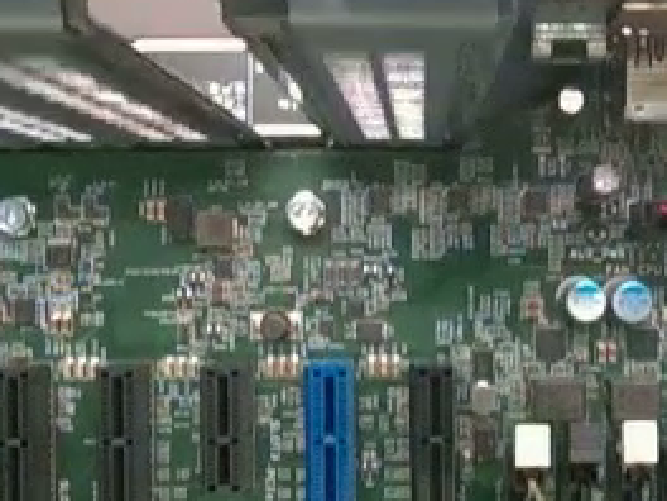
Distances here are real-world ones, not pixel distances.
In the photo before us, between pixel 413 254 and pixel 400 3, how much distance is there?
11.2 centimetres

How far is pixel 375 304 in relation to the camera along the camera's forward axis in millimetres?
202

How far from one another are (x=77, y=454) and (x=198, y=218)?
0.176 feet

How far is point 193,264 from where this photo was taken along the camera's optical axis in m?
0.206

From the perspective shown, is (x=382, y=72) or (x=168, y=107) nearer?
(x=382, y=72)

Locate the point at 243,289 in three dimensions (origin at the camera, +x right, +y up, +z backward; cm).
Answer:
(-1.8, -0.8, -20.5)

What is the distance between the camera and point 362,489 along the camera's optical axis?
0.203 meters

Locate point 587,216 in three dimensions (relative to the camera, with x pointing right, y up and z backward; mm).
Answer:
(52, 7, -198)

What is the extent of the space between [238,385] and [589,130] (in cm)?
8.6

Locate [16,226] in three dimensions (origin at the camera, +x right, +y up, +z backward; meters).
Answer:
(-0.063, 0.005, -0.207)

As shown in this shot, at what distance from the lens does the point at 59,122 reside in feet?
0.550

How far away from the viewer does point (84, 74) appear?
0.122 m

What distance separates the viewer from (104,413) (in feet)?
0.651

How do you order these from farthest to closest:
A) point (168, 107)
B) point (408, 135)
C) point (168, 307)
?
point (168, 307) > point (408, 135) > point (168, 107)

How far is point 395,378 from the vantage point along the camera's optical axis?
0.202 m

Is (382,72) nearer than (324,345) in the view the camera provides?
Yes

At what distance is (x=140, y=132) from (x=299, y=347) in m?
0.053

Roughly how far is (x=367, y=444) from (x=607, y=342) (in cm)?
5.3

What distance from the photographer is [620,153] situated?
19.7 centimetres

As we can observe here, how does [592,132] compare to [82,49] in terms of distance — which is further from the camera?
[592,132]

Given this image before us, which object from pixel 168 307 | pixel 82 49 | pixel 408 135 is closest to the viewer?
pixel 82 49

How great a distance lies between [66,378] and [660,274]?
0.401 ft

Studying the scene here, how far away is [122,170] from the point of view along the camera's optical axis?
207 mm
